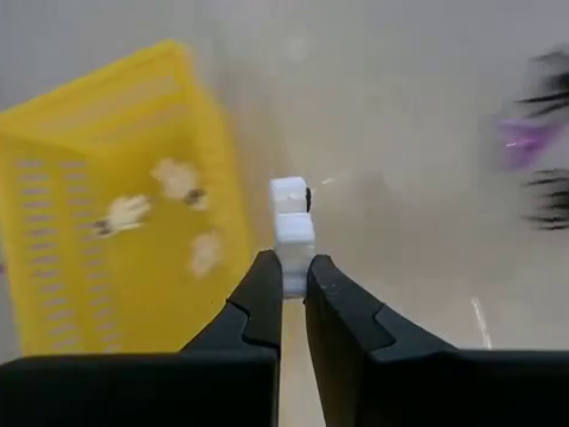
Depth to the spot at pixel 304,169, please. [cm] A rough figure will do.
19 cm.
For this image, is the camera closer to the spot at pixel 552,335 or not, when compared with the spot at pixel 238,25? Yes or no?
Yes.
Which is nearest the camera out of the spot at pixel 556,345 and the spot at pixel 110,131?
The spot at pixel 556,345.
